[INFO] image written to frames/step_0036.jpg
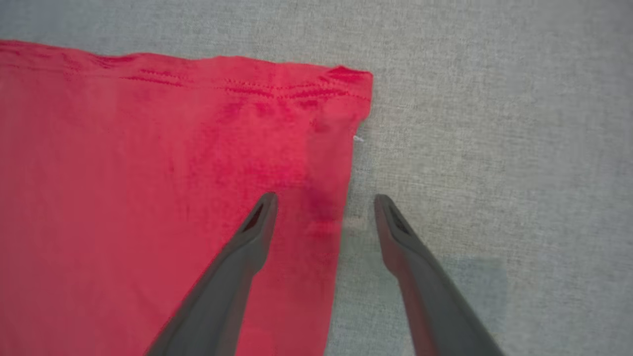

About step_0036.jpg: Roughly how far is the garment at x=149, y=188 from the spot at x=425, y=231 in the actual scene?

~158 mm

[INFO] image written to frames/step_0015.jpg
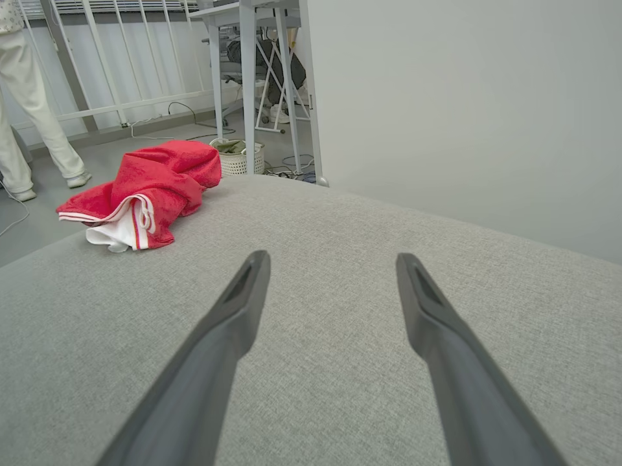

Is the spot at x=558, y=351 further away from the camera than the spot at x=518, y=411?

yes

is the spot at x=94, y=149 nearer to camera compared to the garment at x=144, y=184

no

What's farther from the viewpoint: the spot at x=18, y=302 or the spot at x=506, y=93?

the spot at x=506, y=93

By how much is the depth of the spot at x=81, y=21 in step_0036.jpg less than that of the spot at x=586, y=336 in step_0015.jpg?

63 mm

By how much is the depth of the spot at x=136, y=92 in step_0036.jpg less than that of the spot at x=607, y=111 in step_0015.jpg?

248 mm

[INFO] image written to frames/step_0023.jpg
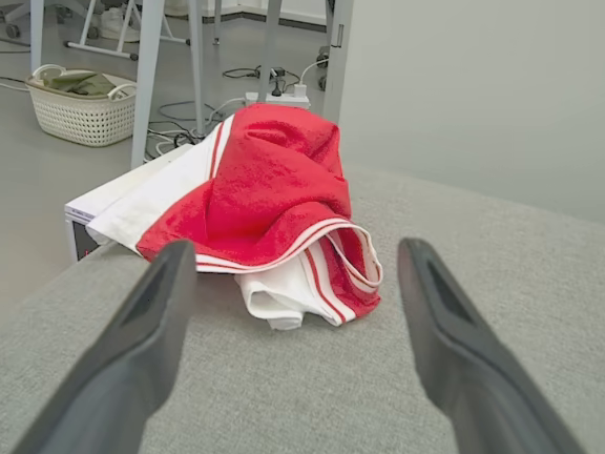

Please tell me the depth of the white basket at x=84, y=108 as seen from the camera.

~1328 mm

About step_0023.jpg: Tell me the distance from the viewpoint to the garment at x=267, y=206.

~344 mm

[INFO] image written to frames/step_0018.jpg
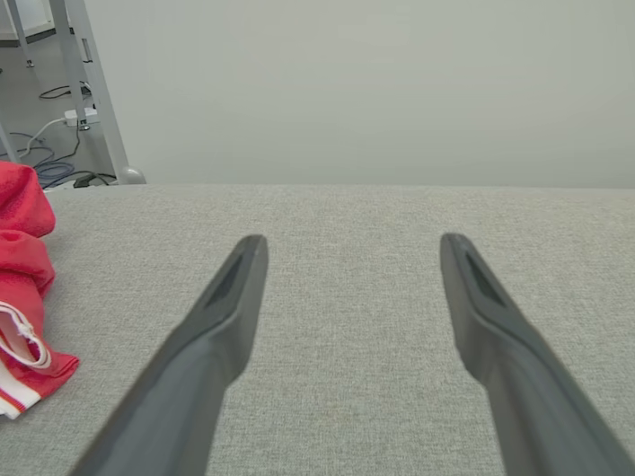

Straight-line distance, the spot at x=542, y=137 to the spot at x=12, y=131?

~1708 mm

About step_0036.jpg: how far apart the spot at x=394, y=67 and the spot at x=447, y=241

~100 mm

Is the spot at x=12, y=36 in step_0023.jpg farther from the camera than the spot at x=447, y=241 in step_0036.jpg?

yes

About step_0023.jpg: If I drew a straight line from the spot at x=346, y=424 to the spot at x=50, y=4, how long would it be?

~2917 mm

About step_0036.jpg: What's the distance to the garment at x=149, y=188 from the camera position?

~139 mm

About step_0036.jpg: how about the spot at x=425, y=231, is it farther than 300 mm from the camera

no

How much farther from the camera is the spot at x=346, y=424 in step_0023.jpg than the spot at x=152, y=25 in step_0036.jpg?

119 mm

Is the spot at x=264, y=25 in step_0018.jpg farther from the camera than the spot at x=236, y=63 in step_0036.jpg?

yes

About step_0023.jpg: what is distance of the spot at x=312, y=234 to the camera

~310 mm

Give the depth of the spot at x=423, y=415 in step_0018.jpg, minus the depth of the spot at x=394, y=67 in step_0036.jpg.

103 mm

